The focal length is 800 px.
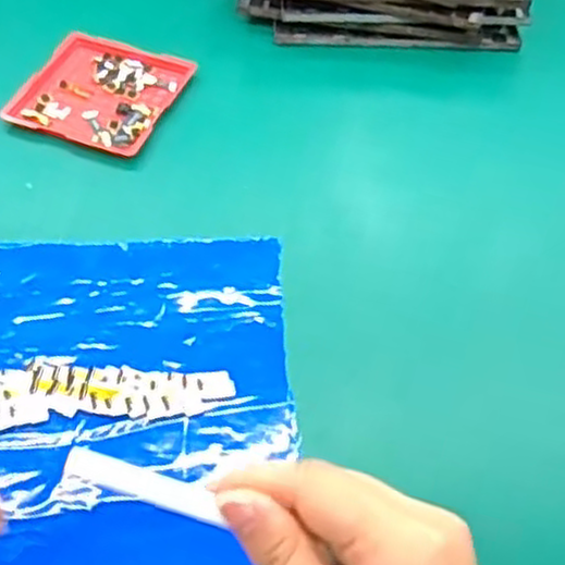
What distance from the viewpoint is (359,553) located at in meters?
0.238

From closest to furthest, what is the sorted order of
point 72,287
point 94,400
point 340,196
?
1. point 94,400
2. point 72,287
3. point 340,196

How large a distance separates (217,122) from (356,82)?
11.4 cm

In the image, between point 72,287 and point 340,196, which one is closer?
point 72,287

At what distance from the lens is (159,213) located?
474 millimetres

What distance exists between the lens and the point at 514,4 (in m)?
0.583

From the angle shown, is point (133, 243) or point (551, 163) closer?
point (133, 243)

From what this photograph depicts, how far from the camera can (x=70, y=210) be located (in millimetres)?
476

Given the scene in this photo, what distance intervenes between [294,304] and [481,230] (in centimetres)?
12.1

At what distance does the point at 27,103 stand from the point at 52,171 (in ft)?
0.219

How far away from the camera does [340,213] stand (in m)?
0.484

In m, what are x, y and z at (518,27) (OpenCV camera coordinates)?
(0.173, -0.187, 0.592)

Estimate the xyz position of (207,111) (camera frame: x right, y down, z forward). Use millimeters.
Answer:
(-51, -115, 536)

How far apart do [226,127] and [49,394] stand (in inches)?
8.63

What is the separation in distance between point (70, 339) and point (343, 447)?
153 millimetres

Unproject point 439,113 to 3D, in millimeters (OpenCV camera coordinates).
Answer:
(107, -116, 552)

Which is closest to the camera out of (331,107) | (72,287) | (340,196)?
(72,287)

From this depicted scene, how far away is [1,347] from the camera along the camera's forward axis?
16.33 inches

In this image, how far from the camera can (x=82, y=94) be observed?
1.773 ft

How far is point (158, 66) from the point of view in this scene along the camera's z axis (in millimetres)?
555

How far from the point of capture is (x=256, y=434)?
39.0 cm

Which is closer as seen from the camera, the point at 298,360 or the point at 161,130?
the point at 298,360

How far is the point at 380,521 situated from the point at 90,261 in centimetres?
26.7
